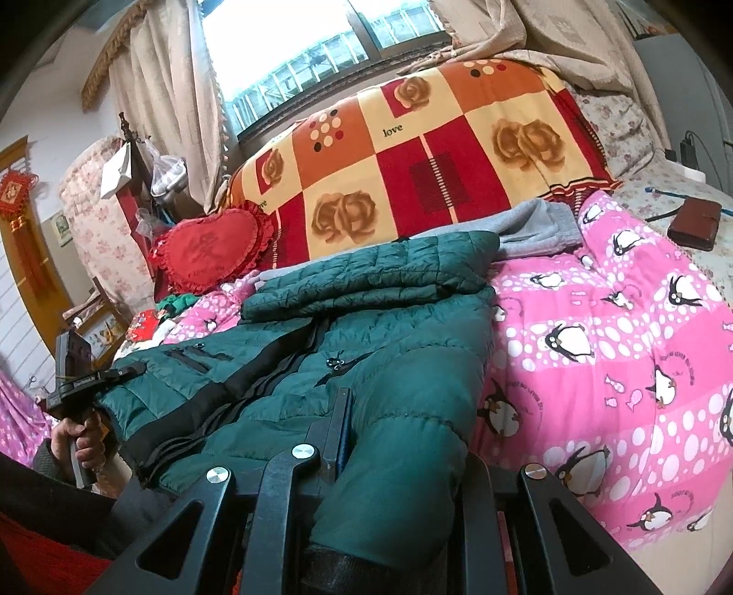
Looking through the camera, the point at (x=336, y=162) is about 717 mm away.
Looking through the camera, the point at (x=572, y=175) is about 423 mm away.
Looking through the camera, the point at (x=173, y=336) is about 669 mm away.
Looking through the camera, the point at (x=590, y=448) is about 159 mm away.
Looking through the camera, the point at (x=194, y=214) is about 1267 mm away.
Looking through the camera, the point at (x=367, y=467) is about 71 mm away.
